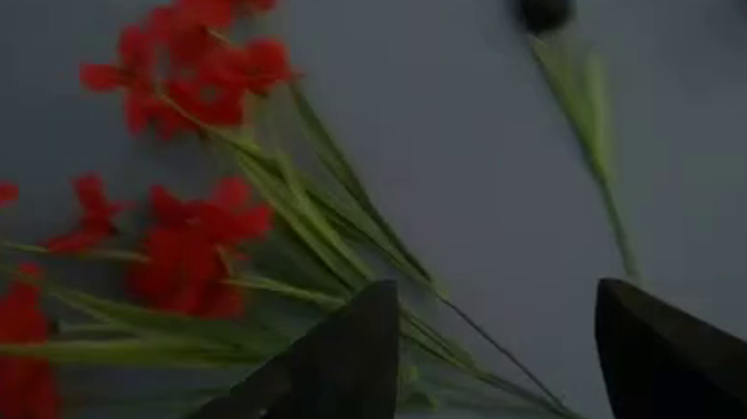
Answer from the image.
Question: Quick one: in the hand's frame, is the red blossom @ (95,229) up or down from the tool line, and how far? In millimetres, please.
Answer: 32 mm down

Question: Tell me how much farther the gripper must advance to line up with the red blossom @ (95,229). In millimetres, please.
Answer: approx. 110 mm

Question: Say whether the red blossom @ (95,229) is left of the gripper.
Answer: yes

